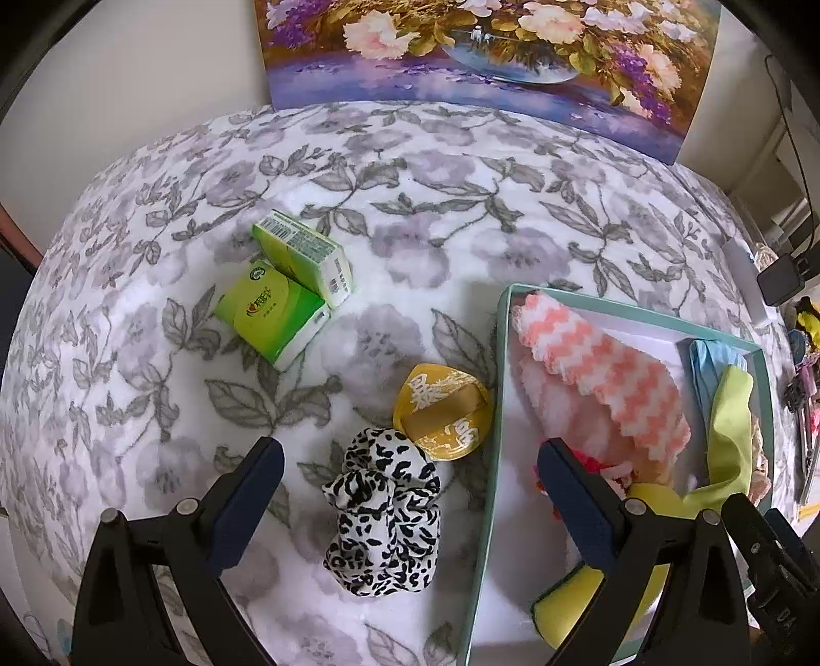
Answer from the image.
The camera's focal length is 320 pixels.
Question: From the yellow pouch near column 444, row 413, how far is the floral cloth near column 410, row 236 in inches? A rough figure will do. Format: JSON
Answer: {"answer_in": 5}

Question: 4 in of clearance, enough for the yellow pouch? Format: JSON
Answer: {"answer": true}

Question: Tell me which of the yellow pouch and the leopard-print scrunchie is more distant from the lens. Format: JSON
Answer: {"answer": "yellow pouch"}

